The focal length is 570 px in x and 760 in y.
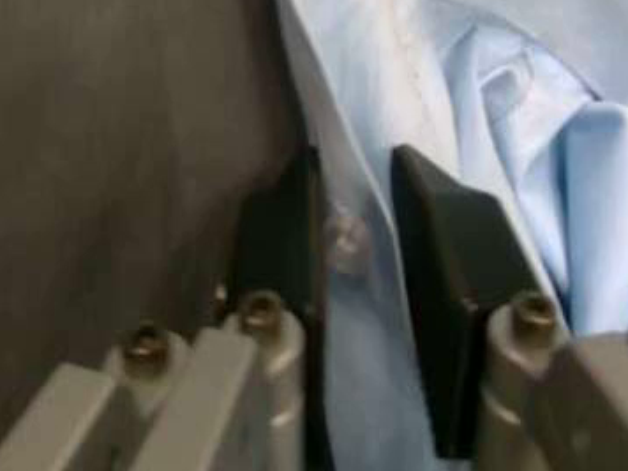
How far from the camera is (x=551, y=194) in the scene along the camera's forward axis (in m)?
0.183

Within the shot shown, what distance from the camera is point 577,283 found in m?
0.180

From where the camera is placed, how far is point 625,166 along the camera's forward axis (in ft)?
0.579

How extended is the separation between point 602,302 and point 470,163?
55 millimetres

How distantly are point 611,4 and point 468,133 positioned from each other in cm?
5.8

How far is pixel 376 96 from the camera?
15.4 cm

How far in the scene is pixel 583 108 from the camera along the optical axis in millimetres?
182

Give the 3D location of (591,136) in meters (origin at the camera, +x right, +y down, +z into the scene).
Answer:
(0.087, -0.023, 0.180)

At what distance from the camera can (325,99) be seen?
156mm

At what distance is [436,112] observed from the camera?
162 mm

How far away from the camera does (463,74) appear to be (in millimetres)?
168

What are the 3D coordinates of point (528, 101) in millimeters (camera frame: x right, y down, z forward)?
(66, -31, 177)

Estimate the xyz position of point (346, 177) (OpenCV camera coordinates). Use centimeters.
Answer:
(0.9, -1.2, 15.4)

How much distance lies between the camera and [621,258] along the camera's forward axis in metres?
0.177
